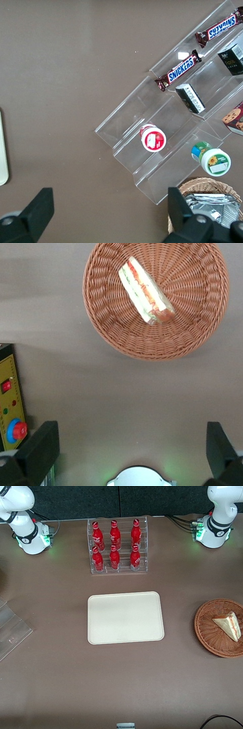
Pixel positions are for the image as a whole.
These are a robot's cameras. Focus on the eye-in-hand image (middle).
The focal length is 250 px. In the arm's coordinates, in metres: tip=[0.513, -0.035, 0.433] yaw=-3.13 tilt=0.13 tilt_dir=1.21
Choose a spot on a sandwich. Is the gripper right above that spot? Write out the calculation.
Sandwich: at (146, 292)
Going straight down, the gripper lands at: (155, 314)
Error right in the picture: about -0.014 m
Error up in the picture: about 0.058 m
Picture right, in the arm's axes = (cos(yaw), sin(yaw)) = (cos(-3.13), sin(-3.13)) = (-1.000, -0.012)
Picture up, in the arm's axes = (-sin(yaw), cos(yaw)) = (0.012, -1.000)
Move = error right * picture right + error up * picture up = -0.014 * (-1.000, -0.012) + 0.058 * (0.012, -1.000) = (0.015, -0.058) m
Goal = tip + move = (0.513, -0.035) + (0.015, -0.058) = (0.528, -0.093) m
Distance to move = sqrt(0.015^2 + (-0.058)^2) = 0.060 m
Lined up (within 0.02 m)? 0.060 >= 0.02, so no
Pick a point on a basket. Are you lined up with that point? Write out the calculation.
Basket: at (197, 325)
Going straight down, the gripper lands at: (155, 314)
Error right in the picture: about 0.092 m
Error up in the picture: about -0.021 m
Picture right, in the arm's axes = (cos(yaw), sin(yaw)) = (cos(-3.13), sin(-3.13)) = (-1.000, -0.012)
Picture up, in the arm's axes = (-sin(yaw), cos(yaw)) = (0.012, -1.000)
Move = error right * picture right + error up * picture up = 0.092 * (-1.000, -0.012) + (-0.021) * (0.012, -1.000) = (-0.092, 0.020) m
Goal = tip + move = (0.513, -0.035) + (-0.092, 0.020) = (0.421, -0.015) m
Distance to move = sqrt((-0.092)^2 + 0.020^2) = 0.094 m
Lined up (within 0.02 m)? 0.094 >= 0.02, so no
